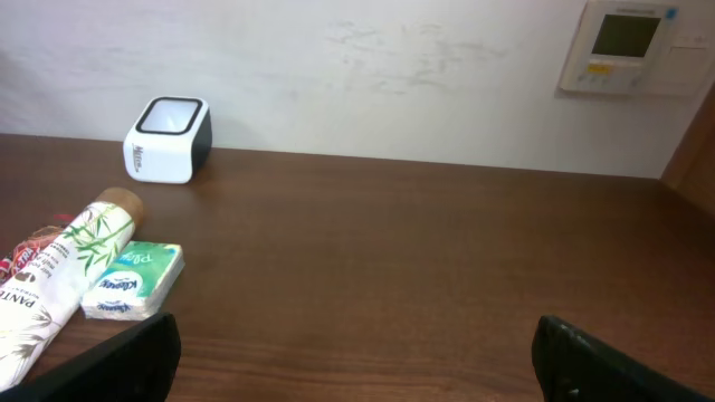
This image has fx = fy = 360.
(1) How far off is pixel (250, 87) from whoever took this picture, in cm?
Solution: 57.2 centimetres.
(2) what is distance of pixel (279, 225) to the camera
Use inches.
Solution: 17.0 inches.
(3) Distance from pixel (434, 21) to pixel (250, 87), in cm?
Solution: 29.5 centimetres.
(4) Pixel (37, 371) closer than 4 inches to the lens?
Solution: No.
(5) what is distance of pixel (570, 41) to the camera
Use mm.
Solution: 535 millimetres.
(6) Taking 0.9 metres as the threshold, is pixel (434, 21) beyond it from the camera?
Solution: No.
